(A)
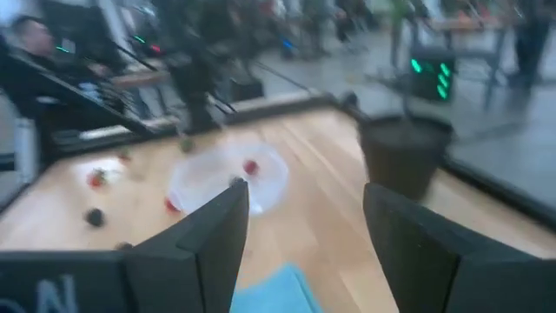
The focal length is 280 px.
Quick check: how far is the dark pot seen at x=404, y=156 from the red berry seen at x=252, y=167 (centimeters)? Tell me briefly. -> Somewhere around 24.9 cm.
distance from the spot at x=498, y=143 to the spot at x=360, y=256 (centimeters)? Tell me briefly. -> The distance is about 246.2 cm.
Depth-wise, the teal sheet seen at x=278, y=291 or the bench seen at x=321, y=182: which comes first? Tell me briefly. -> Going with the teal sheet.
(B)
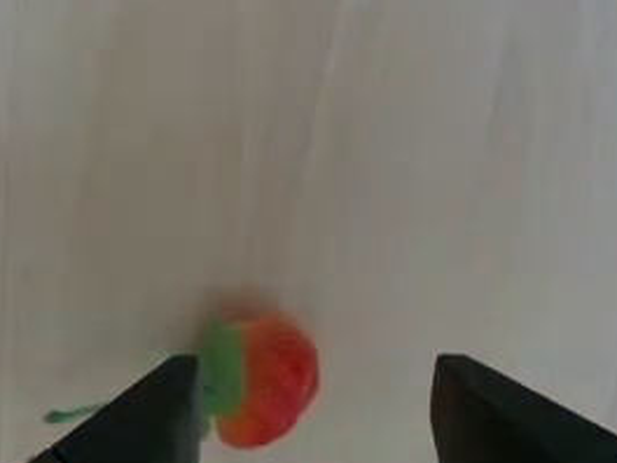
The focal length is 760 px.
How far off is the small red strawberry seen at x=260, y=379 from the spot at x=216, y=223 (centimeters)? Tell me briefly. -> They're about 3.0 cm apart.
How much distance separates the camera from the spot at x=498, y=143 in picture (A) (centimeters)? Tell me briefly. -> That's 215.6 cm.
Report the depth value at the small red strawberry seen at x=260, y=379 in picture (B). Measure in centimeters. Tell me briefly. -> 13.7 cm.
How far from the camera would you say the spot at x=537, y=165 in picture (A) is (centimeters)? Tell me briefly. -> Its depth is about 183.1 cm.
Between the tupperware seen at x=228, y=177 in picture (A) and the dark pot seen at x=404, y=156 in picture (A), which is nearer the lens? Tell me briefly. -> I'd say the dark pot.
